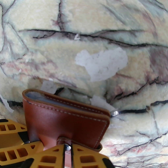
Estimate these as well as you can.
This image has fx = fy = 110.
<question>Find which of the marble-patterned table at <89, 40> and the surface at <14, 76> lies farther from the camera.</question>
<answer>The surface at <14, 76> is further away.</answer>
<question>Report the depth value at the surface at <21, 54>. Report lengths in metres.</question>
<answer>The camera is 0.082 m from the surface at <21, 54>.</answer>
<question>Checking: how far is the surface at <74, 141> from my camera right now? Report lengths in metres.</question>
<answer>Estimated at 0.085 m.</answer>
